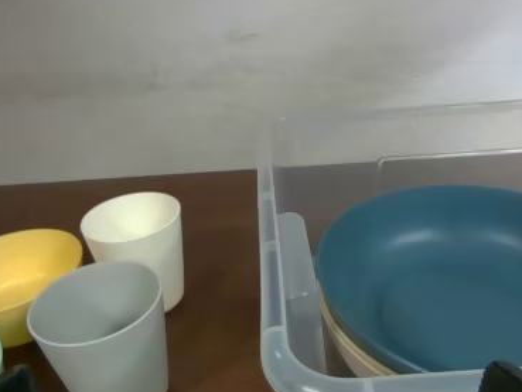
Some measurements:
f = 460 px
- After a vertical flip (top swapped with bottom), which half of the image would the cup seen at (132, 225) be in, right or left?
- left
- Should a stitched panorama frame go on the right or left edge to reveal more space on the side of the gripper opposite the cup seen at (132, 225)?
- right
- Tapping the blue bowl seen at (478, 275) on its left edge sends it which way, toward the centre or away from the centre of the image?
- away from the centre
